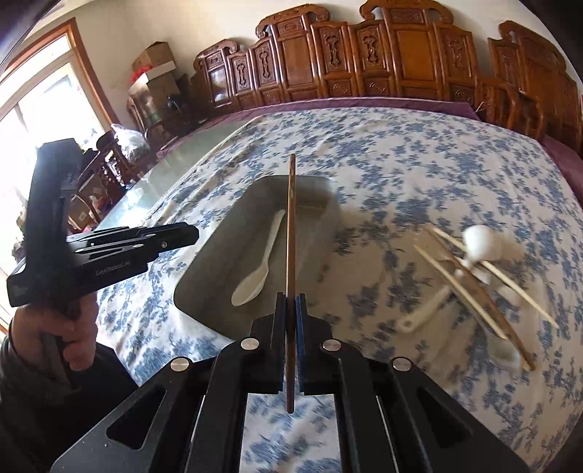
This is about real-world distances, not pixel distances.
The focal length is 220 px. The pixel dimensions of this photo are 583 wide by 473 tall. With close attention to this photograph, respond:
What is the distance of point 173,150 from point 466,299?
1079 mm

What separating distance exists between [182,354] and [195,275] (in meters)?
0.096

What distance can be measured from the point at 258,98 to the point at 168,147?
2.398ft

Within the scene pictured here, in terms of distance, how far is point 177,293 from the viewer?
0.210 metres

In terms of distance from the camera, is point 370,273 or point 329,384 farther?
point 370,273

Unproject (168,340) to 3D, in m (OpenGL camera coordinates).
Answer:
(-0.152, -0.118, -0.231)

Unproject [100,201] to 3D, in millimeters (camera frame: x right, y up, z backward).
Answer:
(-1192, 281, -1017)

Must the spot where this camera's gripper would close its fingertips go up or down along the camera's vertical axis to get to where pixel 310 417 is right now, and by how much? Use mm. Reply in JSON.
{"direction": "down", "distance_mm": 107}

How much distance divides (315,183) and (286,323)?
0.681 ft

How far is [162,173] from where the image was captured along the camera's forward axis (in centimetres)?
66.6

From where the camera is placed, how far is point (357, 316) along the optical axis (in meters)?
0.198

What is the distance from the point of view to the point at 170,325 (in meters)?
0.246

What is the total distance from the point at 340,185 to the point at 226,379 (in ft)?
1.042

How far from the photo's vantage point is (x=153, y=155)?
1459 millimetres

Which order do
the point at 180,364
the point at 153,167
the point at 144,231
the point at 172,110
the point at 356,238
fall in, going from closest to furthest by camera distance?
the point at 180,364
the point at 144,231
the point at 356,238
the point at 153,167
the point at 172,110

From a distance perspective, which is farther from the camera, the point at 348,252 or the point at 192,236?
the point at 348,252

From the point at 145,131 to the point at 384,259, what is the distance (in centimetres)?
189.9

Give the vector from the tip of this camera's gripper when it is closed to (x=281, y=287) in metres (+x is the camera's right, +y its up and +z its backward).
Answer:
(-0.011, -0.009, -0.111)

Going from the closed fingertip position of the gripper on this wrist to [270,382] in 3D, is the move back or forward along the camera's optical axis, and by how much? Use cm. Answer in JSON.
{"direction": "back", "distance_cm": 6.2}

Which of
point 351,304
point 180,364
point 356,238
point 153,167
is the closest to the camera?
point 180,364

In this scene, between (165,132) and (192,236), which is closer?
(192,236)

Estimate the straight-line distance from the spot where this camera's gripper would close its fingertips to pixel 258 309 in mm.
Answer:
113

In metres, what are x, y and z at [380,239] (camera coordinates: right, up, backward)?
(0.105, 0.007, -0.246)

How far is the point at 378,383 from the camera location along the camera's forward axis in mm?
64

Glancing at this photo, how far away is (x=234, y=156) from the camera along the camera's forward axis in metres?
0.526

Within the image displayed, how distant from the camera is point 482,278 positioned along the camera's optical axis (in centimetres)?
15.7

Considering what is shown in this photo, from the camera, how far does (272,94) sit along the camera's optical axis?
1259 millimetres
